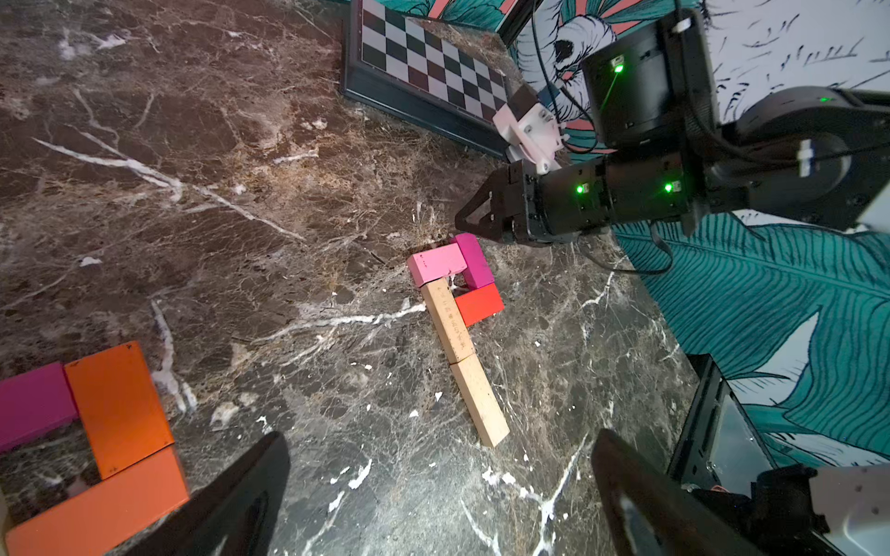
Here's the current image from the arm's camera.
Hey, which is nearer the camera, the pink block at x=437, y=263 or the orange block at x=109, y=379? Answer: orange block
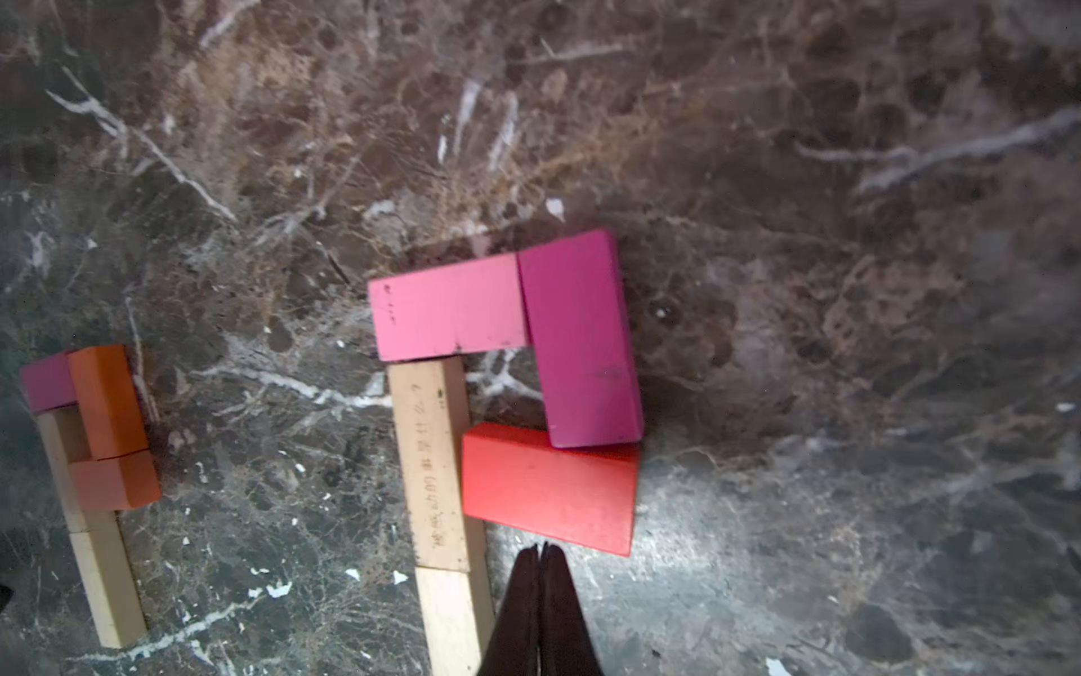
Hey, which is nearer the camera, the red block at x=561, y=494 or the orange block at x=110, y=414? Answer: red block
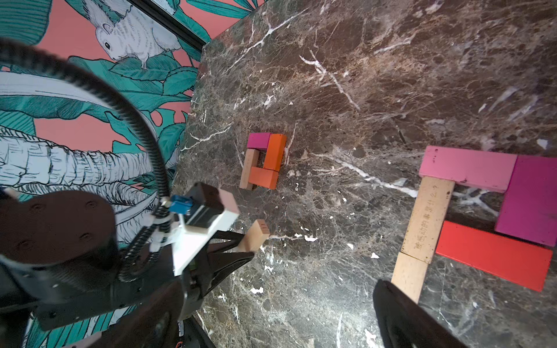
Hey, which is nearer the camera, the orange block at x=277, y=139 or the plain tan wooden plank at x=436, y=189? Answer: plain tan wooden plank
